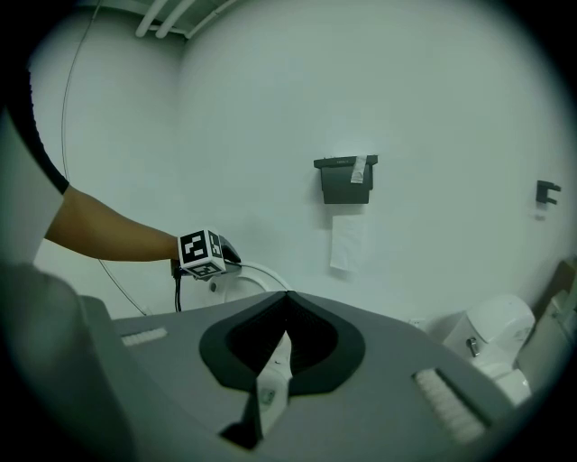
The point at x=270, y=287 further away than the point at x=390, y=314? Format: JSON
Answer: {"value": false}
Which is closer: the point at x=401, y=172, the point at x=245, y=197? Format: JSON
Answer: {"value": "point at x=401, y=172"}
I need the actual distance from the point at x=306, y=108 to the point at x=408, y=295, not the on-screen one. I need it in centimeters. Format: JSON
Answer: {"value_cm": 84.7}
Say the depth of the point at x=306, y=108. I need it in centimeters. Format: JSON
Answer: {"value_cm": 39.0}
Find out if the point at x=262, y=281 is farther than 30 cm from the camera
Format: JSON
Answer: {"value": true}
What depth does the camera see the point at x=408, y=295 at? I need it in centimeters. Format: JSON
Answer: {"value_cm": 43.6}
